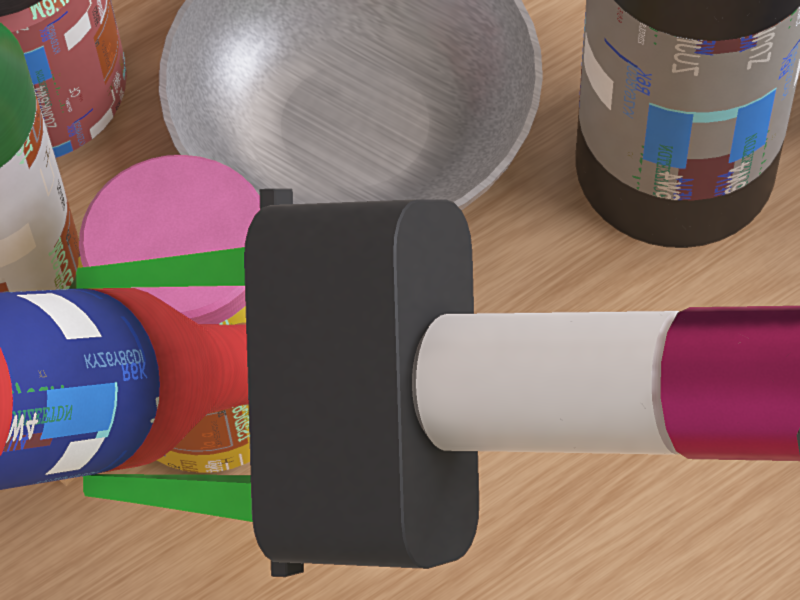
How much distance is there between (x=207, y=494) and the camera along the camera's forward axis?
726 mm

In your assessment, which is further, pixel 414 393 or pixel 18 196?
pixel 18 196

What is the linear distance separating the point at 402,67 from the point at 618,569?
255 millimetres

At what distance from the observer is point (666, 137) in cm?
93.4

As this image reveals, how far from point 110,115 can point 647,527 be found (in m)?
0.300

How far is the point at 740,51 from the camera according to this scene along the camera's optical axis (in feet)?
2.888

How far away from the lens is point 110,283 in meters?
0.748

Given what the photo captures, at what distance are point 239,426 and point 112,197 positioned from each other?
114mm

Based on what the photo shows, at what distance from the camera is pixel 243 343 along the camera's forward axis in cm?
82.1

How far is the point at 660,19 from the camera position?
2.848 feet

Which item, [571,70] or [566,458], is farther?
[571,70]

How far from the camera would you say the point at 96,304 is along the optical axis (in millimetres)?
739

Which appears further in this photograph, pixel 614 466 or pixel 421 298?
pixel 614 466

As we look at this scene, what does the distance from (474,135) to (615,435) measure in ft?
1.273

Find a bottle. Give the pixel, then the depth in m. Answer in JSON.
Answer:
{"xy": [106, 380], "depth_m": 0.720}

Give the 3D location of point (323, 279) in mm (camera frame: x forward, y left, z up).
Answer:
(686, 22, 6)

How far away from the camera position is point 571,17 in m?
1.067

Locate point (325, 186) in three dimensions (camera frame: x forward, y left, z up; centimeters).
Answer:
(102.3, 3.2, 4.9)
